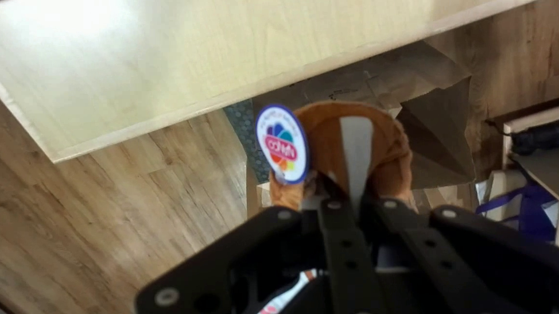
How far into the scene is the spot at pixel [369, 28], counting from the camera (cm)? Roughly is fine. Answer in a sentence.
Its depth is about 47 centimeters.
How far into the scene is the bag at [403, 74], counting from the camera (cm)? Roughly is fine. Answer in a sentence.
Its depth is about 50 centimeters.
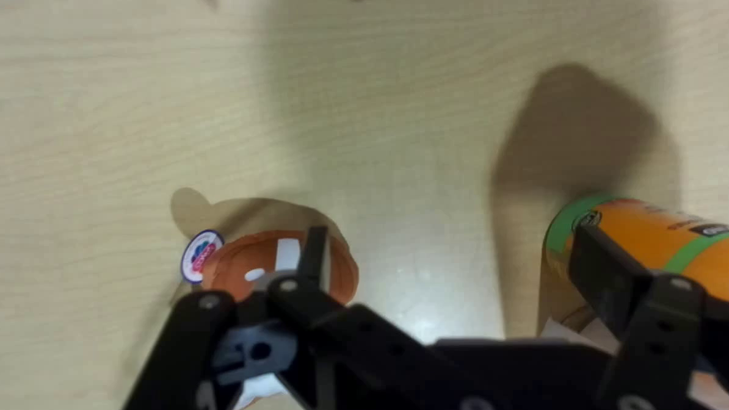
How far into the scene is the spot at pixel [210, 330], counting from the camera (cm)? Roughly is fine. Answer in a sentence.
Its depth is about 10 centimeters.
How far into the scene is the round tag at [202, 255], counting from the camera (cm)? Roughly is fine. Answer in a sentence.
Its depth is about 31 centimeters.
